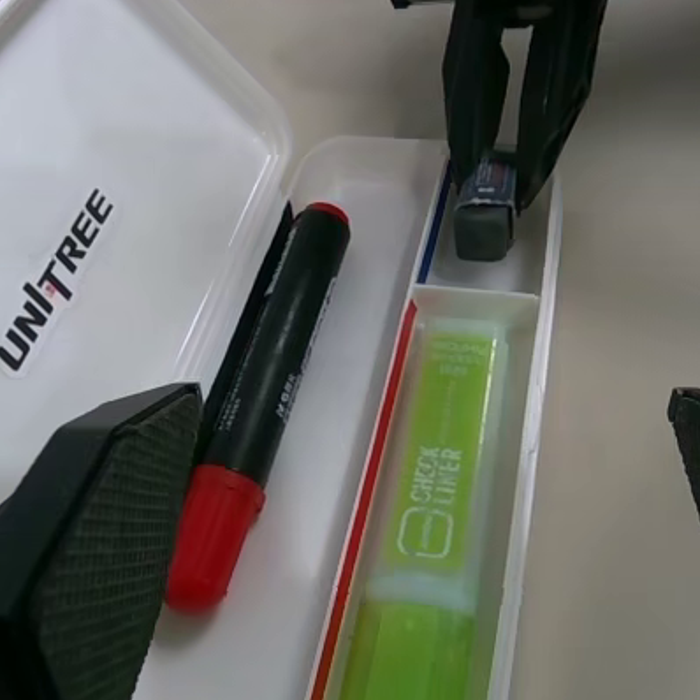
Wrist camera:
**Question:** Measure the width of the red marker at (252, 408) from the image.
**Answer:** 0.015 m, roughly.

